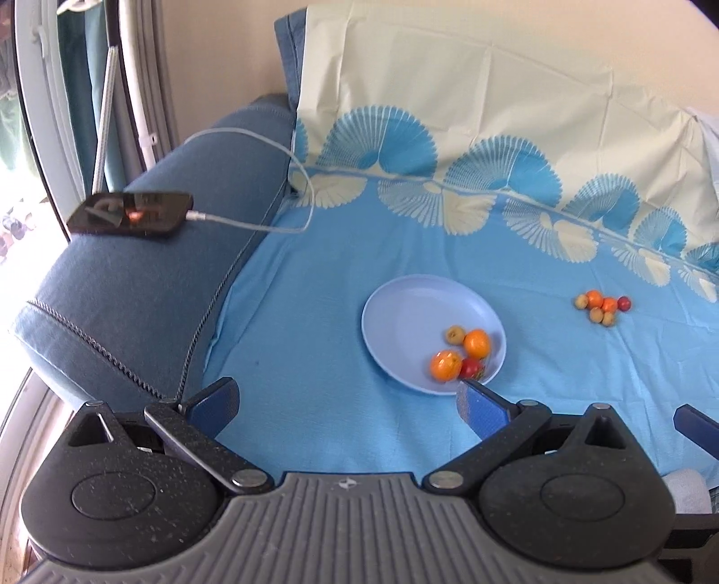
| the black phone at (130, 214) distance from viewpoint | 0.306 metres |
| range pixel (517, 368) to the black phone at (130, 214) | 0.511 metres |
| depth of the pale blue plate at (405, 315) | 0.450 metres |
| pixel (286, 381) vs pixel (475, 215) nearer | pixel (286, 381) |
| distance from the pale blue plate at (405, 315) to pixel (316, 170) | 0.401 metres |
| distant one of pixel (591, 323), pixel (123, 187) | pixel (123, 187) |
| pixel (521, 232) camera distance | 0.618 metres |
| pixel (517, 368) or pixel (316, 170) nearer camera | pixel (517, 368) |
